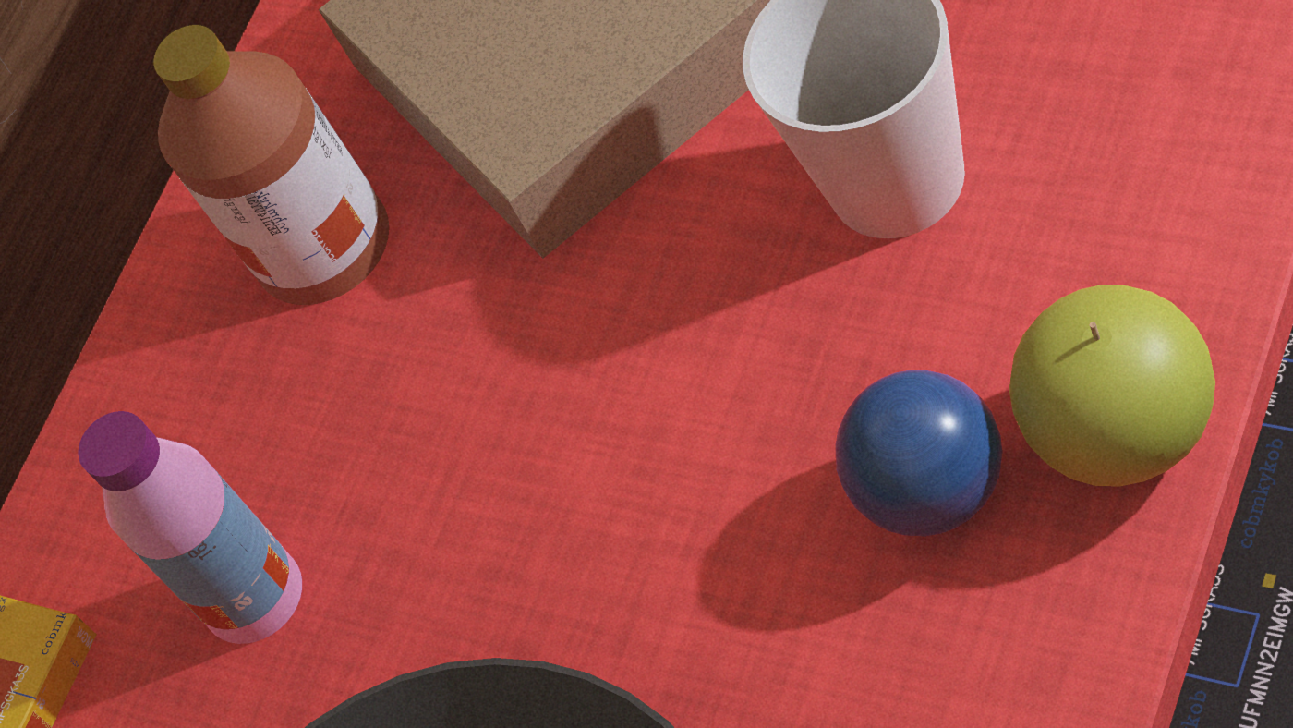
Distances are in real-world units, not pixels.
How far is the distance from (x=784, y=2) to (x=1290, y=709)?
87.3 cm

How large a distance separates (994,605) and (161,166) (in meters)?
0.804

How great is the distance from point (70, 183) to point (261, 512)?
487mm

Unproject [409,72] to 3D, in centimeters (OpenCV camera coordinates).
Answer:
(-11.1, -13.6, 130.9)

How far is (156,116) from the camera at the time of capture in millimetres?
1752

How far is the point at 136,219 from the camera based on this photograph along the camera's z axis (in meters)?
1.751

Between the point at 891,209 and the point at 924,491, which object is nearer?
the point at 924,491

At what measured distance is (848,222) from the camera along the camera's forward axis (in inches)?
48.93

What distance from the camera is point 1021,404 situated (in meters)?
1.116

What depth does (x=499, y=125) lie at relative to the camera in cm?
127.6

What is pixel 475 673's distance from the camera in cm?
114.1

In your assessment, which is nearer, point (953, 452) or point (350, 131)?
point (953, 452)

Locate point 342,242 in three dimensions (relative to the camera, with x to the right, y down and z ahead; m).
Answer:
(-0.140, -0.056, 1.292)

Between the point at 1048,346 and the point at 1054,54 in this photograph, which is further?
the point at 1054,54

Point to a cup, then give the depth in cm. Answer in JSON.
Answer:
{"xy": [856, 81], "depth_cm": 124.5}

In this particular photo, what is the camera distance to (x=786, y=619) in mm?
1160

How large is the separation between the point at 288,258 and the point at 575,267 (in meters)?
0.132

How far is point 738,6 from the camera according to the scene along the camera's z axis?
50.03 inches
